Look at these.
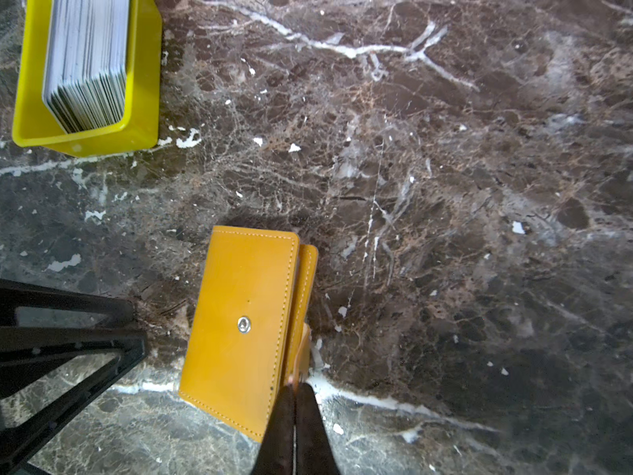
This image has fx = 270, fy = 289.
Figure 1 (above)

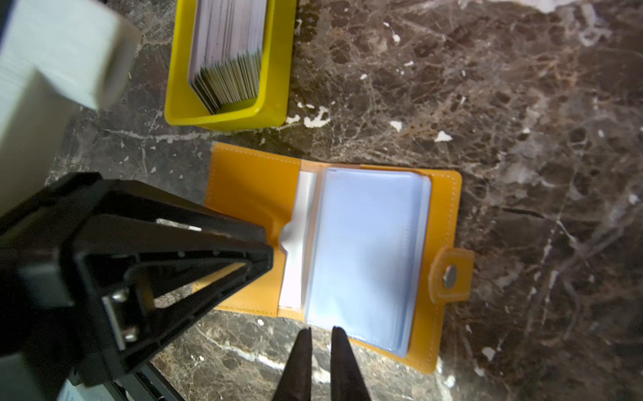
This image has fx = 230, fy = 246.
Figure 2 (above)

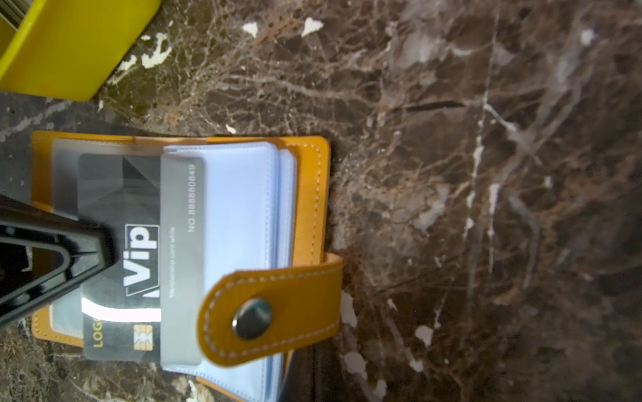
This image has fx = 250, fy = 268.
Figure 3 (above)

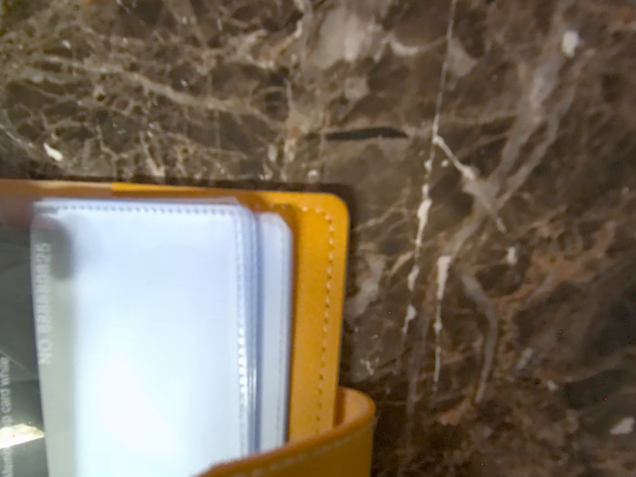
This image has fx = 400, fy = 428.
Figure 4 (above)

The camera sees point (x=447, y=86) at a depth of 0.08 metres.
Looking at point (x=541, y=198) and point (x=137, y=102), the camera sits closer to point (x=541, y=198).
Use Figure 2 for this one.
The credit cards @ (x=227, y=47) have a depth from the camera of 0.15 metres.
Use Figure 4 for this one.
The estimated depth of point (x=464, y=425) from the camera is 0.08 metres.
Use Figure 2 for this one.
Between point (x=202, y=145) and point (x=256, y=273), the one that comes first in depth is point (x=256, y=273).
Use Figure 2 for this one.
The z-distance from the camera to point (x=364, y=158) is 0.16 metres.
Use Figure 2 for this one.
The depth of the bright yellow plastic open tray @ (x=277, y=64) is 0.16 metres.
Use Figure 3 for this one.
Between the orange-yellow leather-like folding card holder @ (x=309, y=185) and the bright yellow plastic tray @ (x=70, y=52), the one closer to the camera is the orange-yellow leather-like folding card holder.
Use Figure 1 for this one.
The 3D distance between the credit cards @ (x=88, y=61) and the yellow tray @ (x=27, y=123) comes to 0.07 metres.
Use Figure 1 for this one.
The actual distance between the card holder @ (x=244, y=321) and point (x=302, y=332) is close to 0.03 metres.
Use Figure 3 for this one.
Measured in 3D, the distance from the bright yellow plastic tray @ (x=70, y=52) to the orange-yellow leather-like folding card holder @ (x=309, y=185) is 0.13 metres.
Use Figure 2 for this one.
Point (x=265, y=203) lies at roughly 0.16 metres from the camera.
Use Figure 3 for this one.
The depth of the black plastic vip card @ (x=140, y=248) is 0.10 metres.
